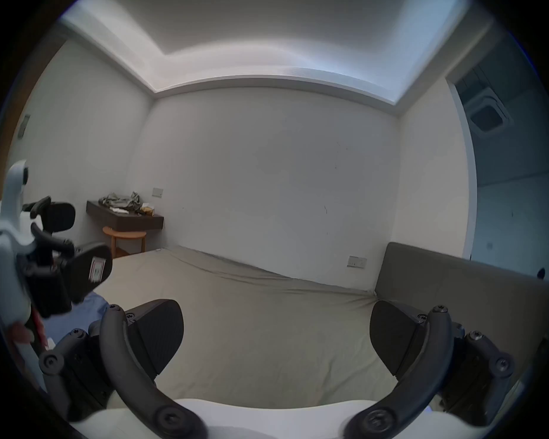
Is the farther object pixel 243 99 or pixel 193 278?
pixel 243 99

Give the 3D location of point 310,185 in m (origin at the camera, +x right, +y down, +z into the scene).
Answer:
(0.317, -0.295, 1.425)

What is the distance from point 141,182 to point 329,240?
2.28 metres

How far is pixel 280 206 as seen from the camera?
1.46 metres

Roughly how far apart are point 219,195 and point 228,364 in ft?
4.52

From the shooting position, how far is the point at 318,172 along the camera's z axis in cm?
141.6

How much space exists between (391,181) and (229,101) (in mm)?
1887

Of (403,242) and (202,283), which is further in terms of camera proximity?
(403,242)

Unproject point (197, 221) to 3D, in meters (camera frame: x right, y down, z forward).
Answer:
(-0.765, 0.016, 1.561)

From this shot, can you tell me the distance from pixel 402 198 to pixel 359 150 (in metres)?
0.60

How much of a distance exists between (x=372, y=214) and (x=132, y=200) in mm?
2490

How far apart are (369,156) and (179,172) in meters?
1.95

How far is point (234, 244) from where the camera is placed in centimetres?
151.1

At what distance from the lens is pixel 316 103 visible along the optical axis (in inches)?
55.56

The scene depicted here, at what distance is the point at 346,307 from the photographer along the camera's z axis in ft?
3.22

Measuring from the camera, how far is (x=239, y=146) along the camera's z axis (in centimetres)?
150.9

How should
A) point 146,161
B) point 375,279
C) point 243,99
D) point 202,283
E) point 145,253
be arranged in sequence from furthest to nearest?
point 146,161 > point 243,99 > point 375,279 > point 145,253 > point 202,283

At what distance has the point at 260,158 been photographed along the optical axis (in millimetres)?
1481

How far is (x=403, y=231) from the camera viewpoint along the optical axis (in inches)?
44.93

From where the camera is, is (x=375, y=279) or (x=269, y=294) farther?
(x=375, y=279)

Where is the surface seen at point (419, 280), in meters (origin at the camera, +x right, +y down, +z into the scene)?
(0.905, 0.377, 0.745)

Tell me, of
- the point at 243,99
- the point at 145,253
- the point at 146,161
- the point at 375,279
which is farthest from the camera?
the point at 146,161

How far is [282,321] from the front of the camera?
75.0 cm
